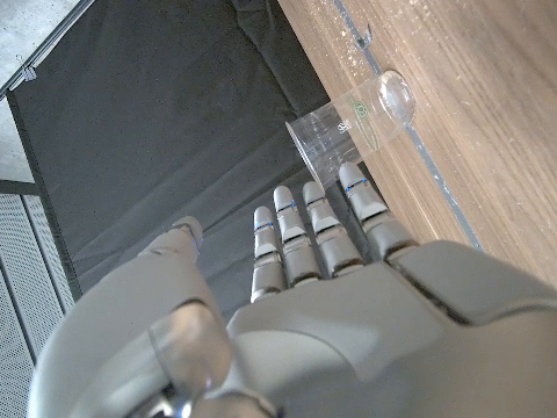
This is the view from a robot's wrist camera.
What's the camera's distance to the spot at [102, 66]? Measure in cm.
It's 75.7 cm away.
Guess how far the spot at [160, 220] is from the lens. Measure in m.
0.658 m from the camera.
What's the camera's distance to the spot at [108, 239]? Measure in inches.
About 27.0 in.
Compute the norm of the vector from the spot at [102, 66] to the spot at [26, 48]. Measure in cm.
Around 39.6 cm, point to point.
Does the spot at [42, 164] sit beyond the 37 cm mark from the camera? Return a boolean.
true
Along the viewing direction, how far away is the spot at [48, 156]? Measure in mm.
Looks like 771 mm.
